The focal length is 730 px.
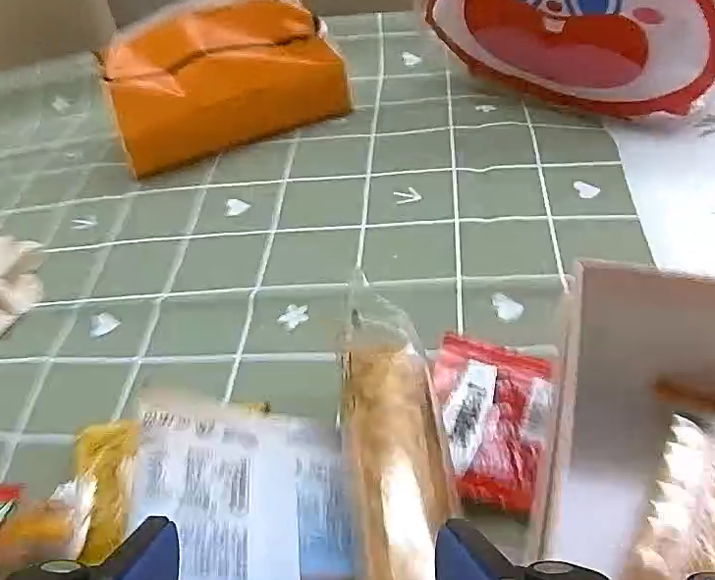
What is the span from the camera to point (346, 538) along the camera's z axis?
22.9 centimetres

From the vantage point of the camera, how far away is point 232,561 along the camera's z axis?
208mm

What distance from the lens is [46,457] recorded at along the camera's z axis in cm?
29.6

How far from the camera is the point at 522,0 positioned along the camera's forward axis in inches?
16.71

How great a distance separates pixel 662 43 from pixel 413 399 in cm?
28.7

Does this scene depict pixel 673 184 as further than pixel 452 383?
Yes

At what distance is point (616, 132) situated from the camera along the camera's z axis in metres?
0.43

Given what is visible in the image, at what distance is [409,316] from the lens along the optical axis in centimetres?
33.3

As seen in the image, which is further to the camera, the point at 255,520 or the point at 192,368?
the point at 192,368

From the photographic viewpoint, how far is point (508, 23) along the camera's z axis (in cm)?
44.0

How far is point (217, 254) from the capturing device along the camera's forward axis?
389 millimetres

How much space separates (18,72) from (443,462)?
1.820ft

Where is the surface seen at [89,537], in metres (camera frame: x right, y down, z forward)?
(-0.092, 0.085, 0.232)

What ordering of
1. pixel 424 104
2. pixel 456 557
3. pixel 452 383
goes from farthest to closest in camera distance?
pixel 424 104 → pixel 452 383 → pixel 456 557

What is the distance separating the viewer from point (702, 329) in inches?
9.53

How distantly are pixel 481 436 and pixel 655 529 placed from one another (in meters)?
0.08

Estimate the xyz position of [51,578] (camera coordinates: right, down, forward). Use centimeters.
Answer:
(-4.1, 3.8, 8.6)

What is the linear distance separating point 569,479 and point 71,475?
0.664ft

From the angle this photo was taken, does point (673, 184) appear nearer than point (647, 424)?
No

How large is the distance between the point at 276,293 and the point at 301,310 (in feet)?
0.06

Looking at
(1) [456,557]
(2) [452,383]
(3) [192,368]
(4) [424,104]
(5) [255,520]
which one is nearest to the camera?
(1) [456,557]

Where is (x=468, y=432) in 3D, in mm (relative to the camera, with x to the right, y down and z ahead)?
(43, 54, 275)

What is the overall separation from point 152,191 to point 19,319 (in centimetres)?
12.0
